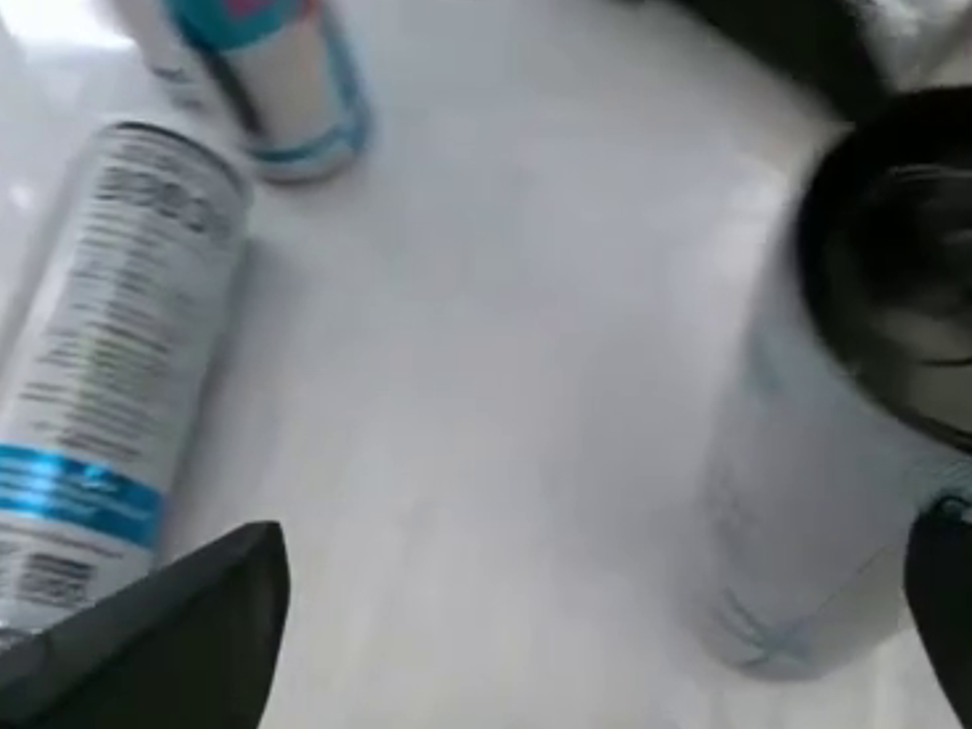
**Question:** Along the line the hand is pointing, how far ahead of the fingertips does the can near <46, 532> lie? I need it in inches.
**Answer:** That'd be 3.8 in.

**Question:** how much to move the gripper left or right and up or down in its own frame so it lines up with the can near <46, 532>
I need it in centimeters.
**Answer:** Shift 12.9 cm to the left and 4.5 cm down.

